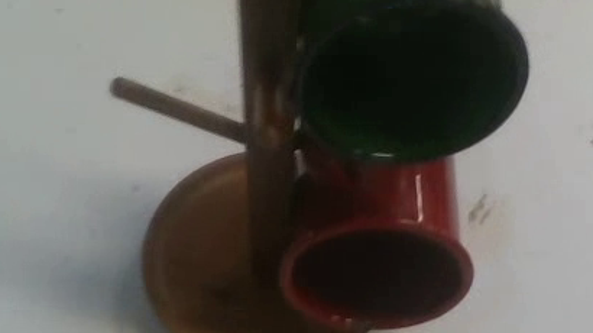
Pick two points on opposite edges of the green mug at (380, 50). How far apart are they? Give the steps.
Actual span ≈ 8.3 cm
Endpoints: (300, 50), (525, 50)
Span in pixels = 525 - 300 = 225 px
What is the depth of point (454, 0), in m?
0.303
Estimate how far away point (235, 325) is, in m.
0.504
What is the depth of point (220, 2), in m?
0.631
